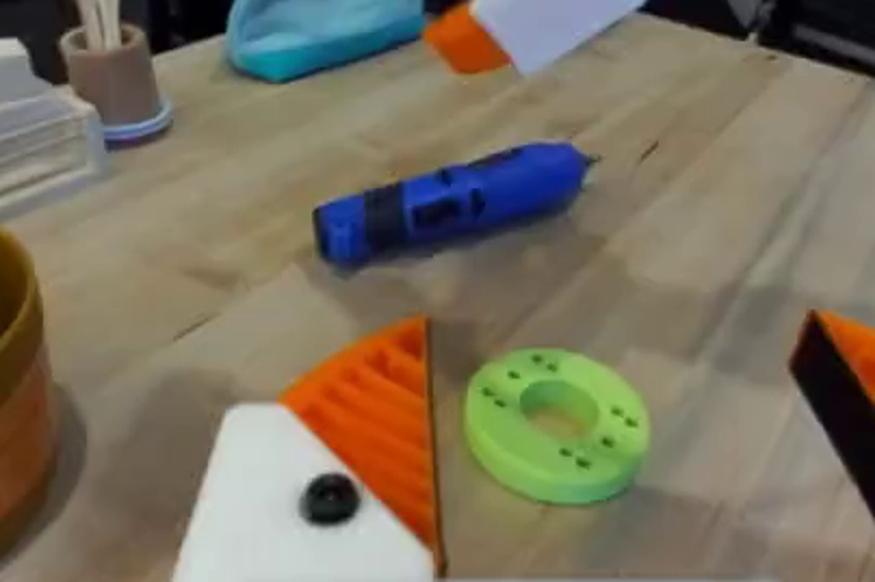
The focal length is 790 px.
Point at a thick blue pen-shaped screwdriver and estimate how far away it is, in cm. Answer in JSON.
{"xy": [512, 184], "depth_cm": 50.6}
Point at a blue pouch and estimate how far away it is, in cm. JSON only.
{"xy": [330, 1], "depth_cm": 70.8}
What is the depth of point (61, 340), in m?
0.411
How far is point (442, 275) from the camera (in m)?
0.485
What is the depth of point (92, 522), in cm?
32.7
